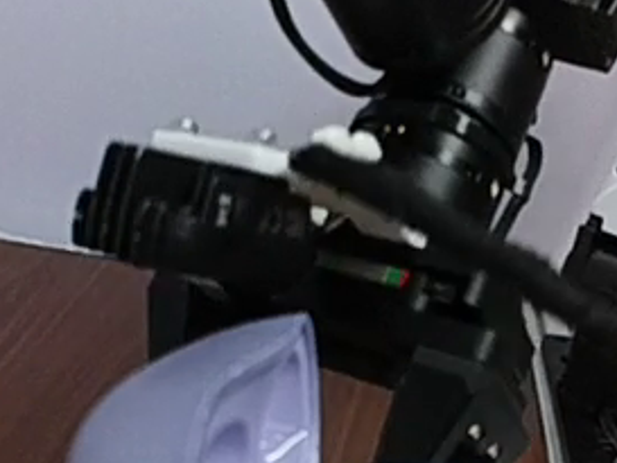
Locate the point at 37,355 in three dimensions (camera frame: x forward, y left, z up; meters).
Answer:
(0.568, 0.214, -0.095)

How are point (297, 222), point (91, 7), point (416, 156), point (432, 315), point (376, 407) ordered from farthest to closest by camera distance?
point (91, 7)
point (376, 407)
point (416, 156)
point (432, 315)
point (297, 222)

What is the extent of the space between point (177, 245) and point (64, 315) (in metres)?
0.52

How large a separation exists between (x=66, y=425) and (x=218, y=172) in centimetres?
39.6

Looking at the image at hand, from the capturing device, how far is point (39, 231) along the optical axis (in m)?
0.82

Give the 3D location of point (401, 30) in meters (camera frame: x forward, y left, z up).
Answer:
(0.215, -0.026, 0.059)

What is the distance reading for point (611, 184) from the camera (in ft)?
1.56

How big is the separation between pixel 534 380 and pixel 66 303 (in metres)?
0.41

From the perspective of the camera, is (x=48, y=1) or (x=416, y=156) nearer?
(x=416, y=156)

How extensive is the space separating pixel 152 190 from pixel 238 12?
58.3 centimetres

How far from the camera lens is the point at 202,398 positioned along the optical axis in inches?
2.74

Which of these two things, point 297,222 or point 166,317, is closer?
point 297,222

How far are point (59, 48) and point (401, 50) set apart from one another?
0.61 m

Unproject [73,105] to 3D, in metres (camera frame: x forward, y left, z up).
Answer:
(0.763, 0.246, 0.131)

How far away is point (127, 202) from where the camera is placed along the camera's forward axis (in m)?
0.15

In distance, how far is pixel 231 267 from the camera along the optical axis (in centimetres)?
15.7

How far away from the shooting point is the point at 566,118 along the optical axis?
68.2 cm

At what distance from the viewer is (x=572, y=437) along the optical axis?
49.7cm

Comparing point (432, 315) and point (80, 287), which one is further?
point (80, 287)

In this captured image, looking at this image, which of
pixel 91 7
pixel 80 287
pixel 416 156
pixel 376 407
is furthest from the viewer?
pixel 91 7

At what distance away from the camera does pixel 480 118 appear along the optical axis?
23.5cm

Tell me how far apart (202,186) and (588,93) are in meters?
0.60

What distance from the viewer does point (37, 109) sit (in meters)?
0.77
